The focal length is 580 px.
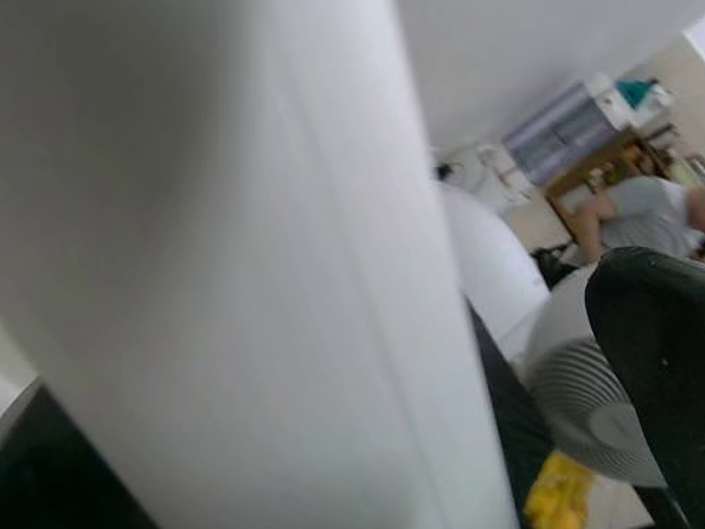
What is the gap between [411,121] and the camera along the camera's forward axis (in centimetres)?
6.2

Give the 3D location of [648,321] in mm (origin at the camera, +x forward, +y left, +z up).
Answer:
(81, -42, -8)

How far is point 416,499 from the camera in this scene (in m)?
0.06

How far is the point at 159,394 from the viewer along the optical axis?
5.4 centimetres

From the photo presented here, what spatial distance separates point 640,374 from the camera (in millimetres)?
83

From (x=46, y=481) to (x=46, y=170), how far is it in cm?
3.3

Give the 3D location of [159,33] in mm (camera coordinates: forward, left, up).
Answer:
(52, 17, 21)

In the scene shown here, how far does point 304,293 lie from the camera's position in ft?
0.17

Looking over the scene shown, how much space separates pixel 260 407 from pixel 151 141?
2.5cm

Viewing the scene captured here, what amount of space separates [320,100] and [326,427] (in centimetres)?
3.0

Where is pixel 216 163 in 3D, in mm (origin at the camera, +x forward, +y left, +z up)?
(48, 11, 8)

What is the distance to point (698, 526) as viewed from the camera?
6.9 cm

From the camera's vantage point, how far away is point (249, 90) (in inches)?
1.87

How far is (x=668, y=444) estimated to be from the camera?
77 mm

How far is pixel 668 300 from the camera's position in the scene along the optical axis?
0.07 meters

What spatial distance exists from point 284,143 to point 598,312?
0.07 metres

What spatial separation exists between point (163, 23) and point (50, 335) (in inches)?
1.18
